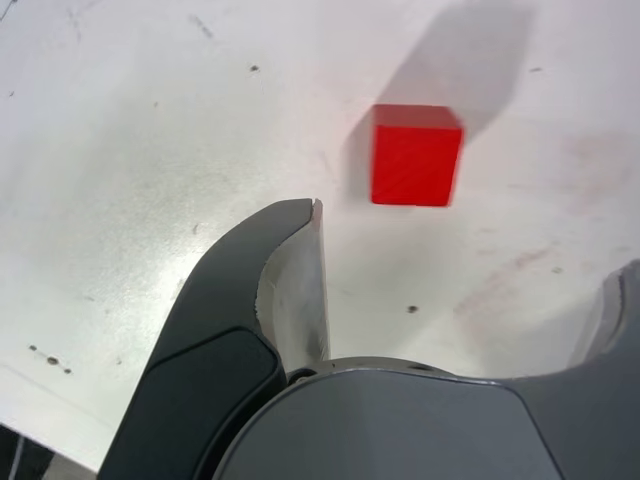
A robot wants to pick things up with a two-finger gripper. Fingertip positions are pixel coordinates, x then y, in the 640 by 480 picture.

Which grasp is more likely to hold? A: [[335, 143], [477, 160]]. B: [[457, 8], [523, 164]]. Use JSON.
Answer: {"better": "A", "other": "misses"}

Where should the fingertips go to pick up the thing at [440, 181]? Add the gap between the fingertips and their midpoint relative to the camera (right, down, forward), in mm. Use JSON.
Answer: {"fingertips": [[348, 144], [466, 149]], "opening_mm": 62, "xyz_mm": [48, -50, 206]}

